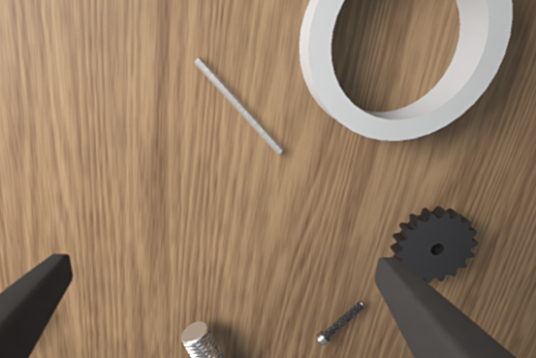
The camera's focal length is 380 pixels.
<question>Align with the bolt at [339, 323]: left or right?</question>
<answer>right</answer>
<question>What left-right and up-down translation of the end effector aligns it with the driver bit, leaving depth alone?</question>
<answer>0.007 m right; 0.028 m up</answer>
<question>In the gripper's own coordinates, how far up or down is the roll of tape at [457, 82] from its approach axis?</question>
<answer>0.042 m up</answer>
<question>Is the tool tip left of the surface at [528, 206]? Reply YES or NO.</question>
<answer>YES</answer>
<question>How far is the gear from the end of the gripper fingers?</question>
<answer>0.185 m</answer>
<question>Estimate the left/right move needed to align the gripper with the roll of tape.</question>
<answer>0.121 m right</answer>
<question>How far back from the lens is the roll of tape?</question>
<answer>0.198 m</answer>
